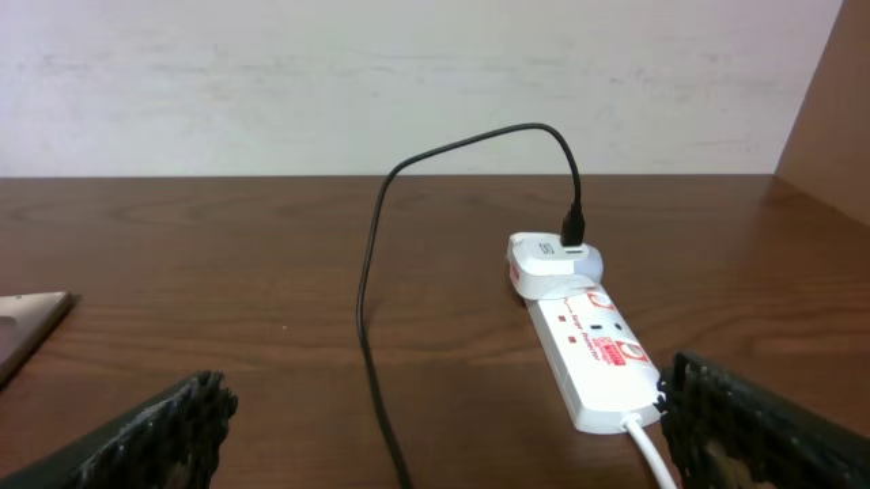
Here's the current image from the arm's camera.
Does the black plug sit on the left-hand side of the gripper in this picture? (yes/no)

no

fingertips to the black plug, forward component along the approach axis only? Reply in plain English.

The forward distance from the fingertips along the approach axis to the black plug is 9.7 in.

